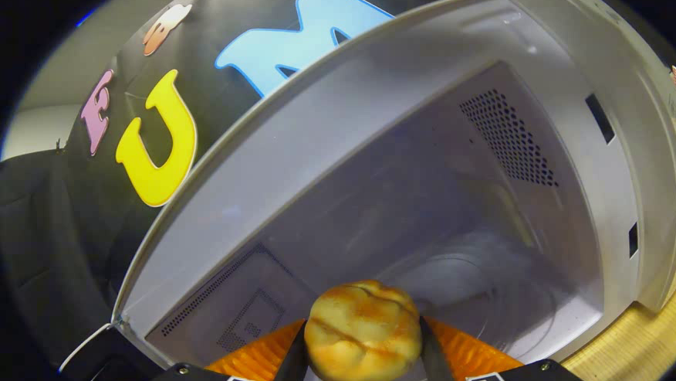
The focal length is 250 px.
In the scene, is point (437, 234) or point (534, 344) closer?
point (534, 344)

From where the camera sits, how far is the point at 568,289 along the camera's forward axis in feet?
0.346

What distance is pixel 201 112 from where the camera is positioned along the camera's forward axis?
18.05 inches

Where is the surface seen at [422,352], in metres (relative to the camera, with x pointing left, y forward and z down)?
(-0.043, 0.101, 0.096)

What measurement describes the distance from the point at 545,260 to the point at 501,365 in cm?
12.0

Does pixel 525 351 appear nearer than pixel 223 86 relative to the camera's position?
Yes

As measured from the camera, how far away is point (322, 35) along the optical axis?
0.390 meters

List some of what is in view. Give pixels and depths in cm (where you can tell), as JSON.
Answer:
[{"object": "white microwave", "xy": [605, 188]}, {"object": "open door", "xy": [103, 373]}, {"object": "glass turntable", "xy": [481, 296]}, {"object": "golden-brown bread roll", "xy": [363, 332], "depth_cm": 9.9}]

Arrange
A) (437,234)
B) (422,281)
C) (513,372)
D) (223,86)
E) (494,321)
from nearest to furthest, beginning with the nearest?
(513,372)
(494,321)
(422,281)
(437,234)
(223,86)

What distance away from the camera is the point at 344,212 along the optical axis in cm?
29.0

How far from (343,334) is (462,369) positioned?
0.192 feet

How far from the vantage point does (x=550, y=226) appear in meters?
0.112

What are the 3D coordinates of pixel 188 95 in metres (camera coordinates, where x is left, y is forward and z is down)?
(0.339, 0.459, -0.255)

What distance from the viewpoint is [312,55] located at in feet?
1.317

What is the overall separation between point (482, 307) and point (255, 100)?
497 mm

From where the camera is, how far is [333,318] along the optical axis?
0.109m

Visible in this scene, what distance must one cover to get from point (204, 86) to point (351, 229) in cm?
47.1

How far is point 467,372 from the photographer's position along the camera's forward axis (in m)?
0.063
